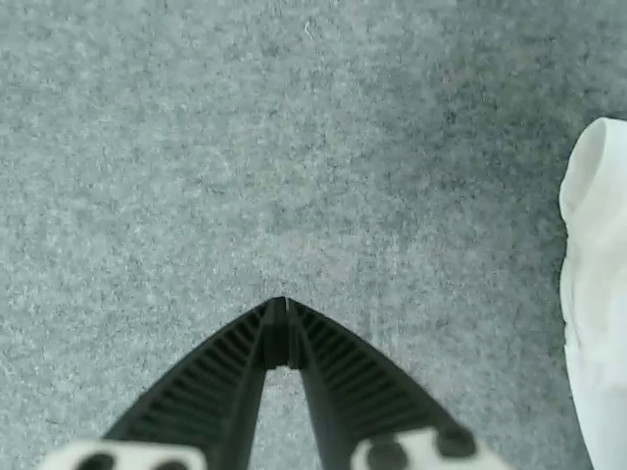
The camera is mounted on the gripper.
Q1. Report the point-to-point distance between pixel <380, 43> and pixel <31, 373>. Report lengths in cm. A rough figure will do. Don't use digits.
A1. thirty-one centimetres

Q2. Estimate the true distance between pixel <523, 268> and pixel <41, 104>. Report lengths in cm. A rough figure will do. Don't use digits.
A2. thirty-two centimetres

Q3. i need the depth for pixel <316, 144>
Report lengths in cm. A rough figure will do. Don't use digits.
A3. twenty-six centimetres

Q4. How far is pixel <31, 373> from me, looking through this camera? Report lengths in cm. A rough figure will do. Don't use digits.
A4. thirty centimetres

